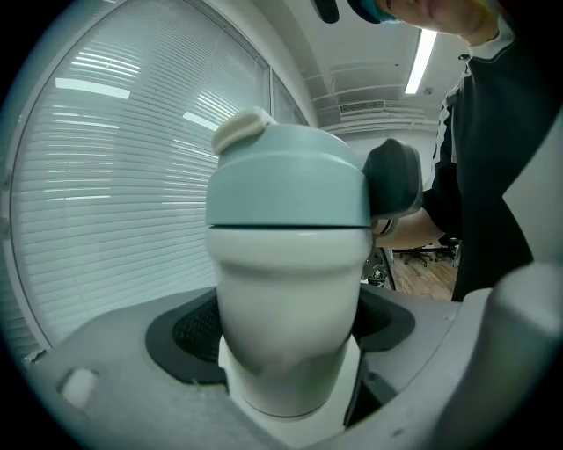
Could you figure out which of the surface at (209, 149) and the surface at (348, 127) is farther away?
the surface at (348, 127)
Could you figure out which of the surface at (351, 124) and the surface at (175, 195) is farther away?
the surface at (351, 124)
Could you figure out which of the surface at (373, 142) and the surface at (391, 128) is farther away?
the surface at (373, 142)
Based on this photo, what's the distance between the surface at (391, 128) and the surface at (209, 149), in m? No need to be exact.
3.4 m
